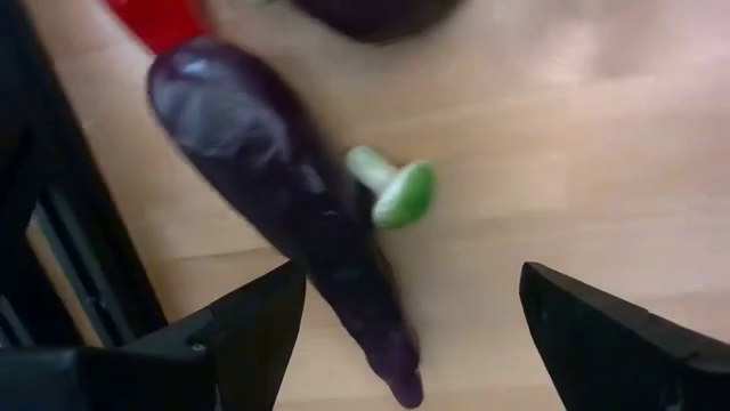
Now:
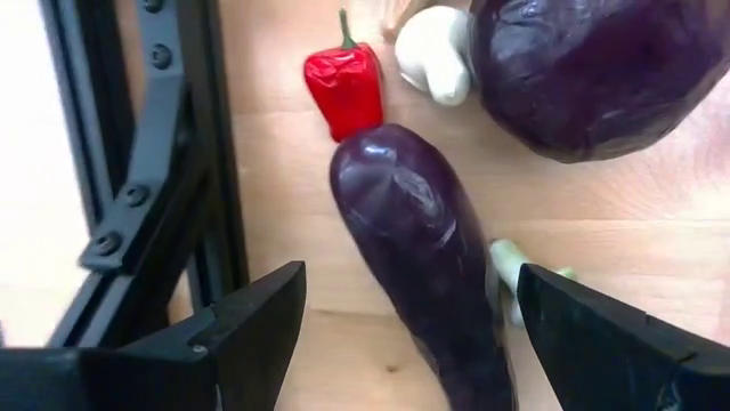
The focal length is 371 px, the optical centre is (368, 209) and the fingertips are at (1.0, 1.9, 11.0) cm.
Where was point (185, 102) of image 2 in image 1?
out of view
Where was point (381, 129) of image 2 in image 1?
[192, 43]
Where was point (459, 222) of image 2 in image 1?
[294, 130]
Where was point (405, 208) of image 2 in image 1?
[225, 122]
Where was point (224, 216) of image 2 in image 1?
[67, 169]
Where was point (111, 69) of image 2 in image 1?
out of view
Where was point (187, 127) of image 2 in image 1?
out of view
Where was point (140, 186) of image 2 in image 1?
out of view
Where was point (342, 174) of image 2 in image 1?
[157, 97]
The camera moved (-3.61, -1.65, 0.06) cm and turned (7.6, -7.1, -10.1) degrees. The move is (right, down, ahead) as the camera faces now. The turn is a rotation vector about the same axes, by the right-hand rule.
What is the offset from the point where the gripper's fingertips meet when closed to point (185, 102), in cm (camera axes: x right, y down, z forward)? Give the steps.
In image 1: out of view, so can't triangulate
Estimated depth ~ 14.7 cm
Right of the camera = (x - centre x) * depth / focal length = (185 - 368) * 14.7 / 371 = -7.3 cm
Down from the camera = (y - centre y) * depth / focal length = (102 - 209) * 14.7 / 371 = -4.2 cm
From the fingertips = (right, down, depth) - fingertips = (-7.3, -4.2, 14.7) - (1.0, 1.9, 11.0) = (-8.3, -6.1, 3.7) cm
Between the fingers? no
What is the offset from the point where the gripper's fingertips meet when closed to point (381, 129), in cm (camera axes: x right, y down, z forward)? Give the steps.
In image 1: (192, 43)
Lens distortion: small
Corrected for the turn = (192, 43) rotated by (-7.6, 7.1, 10.1) degrees = (277, 83)
Parallax in x = 277 - 381 = -104 px
Pixels from centre = 277 - 368 = -91 px
Depth = (focal length * move right - pixels from centre * move ahead) / parallax = (371 * (-3.61) - (-91) * 0.06) / (-104) = (-1339.31 - (-5.46)) / (-104) = -1333.85 / (-104) = 12.8 cm
Right of the camera = (x - centre x) * depth / focal length = (381 - 368) * 12.8 / 371 = 0.4 cm
Down from the camera = (y - centre y) * depth / focal length = (129 - 209) * 12.8 / 371 = -2.8 cm
From the fingertips = (right, down, depth) - fingertips = (0.4, -2.8, 12.8) - (1.0, 1.9, 11.0) = (-0.6, -4.7, 1.8) cm
Between the fingers? no
